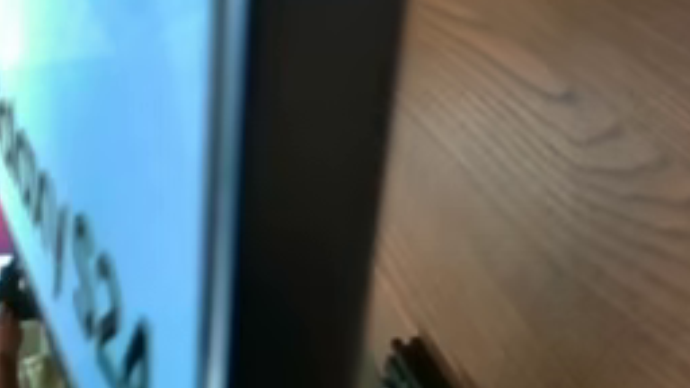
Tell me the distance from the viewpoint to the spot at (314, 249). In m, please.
approx. 0.037 m

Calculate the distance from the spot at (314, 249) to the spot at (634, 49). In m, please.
approx. 0.393 m

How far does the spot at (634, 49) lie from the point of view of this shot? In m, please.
approx. 0.404 m

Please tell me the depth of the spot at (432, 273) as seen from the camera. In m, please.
approx. 0.563 m

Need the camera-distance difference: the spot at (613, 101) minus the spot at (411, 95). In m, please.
approx. -0.169 m

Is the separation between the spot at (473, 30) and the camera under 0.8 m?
yep

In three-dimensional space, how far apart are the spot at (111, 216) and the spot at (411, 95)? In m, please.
approx. 0.540 m

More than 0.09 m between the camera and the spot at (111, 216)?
nope

